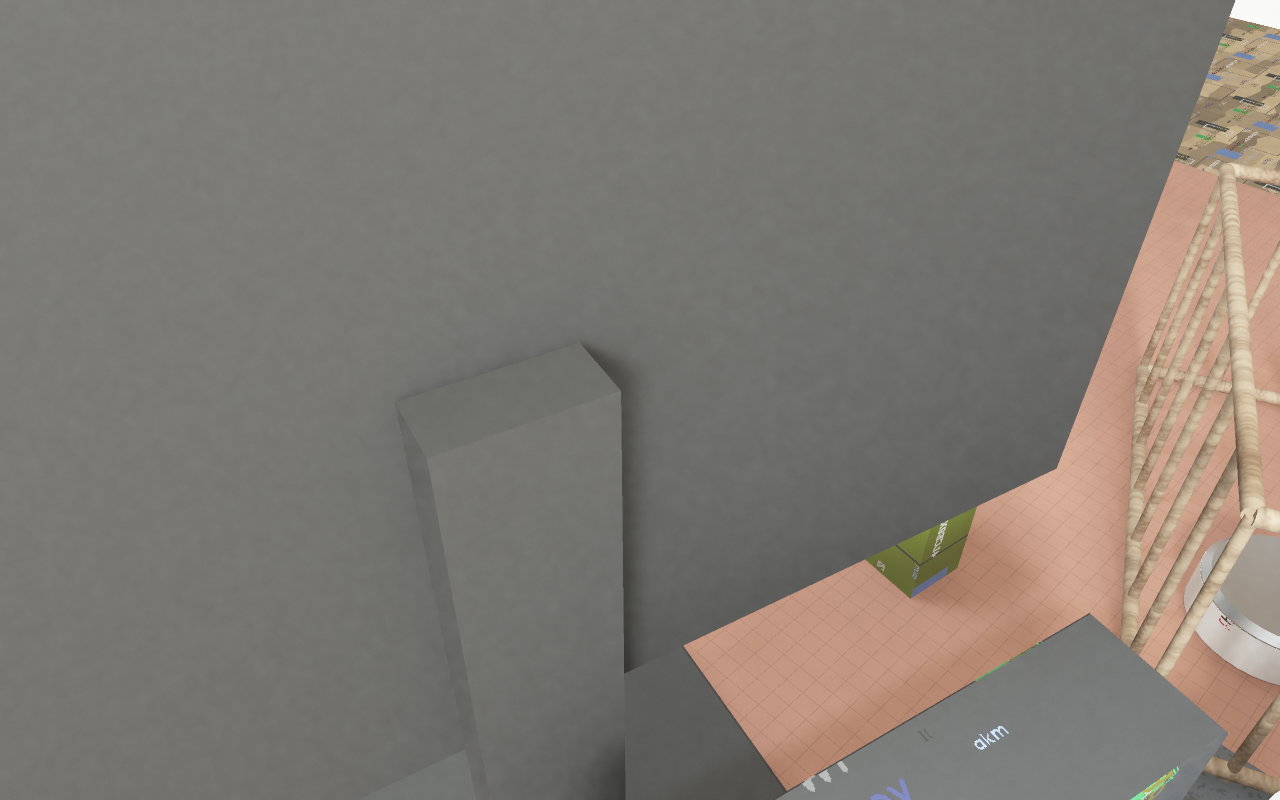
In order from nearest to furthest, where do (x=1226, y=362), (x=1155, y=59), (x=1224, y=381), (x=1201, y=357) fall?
(x=1155, y=59), (x=1226, y=362), (x=1201, y=357), (x=1224, y=381)

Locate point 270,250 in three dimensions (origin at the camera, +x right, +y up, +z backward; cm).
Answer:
(-8.3, 3.4, -22.0)

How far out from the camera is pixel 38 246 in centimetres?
19.5

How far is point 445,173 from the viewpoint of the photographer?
0.23 meters

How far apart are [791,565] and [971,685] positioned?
0.10m

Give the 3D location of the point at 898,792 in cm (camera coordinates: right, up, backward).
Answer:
(8.1, -12.2, -30.4)

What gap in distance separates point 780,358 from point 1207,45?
195 millimetres

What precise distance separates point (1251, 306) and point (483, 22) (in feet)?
2.07

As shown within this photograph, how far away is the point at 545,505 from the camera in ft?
0.90

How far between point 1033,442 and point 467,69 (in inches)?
13.57

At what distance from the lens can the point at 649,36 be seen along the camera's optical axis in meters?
0.24

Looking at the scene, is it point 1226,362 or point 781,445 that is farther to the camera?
point 1226,362

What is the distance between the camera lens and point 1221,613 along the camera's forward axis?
0.52m

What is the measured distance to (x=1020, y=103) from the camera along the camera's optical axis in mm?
319

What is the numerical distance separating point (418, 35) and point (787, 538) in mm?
258

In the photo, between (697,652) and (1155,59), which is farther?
(697,652)

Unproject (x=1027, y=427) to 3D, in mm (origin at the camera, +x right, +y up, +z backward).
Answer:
(179, -13, -450)

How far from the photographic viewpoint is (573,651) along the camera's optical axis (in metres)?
0.32

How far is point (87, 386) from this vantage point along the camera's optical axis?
0.711ft

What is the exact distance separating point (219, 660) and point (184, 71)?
17.1 cm

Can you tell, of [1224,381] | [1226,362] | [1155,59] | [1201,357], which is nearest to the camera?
[1155,59]

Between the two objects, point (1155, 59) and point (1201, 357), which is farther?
point (1201, 357)

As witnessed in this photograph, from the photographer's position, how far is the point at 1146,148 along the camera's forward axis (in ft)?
1.21
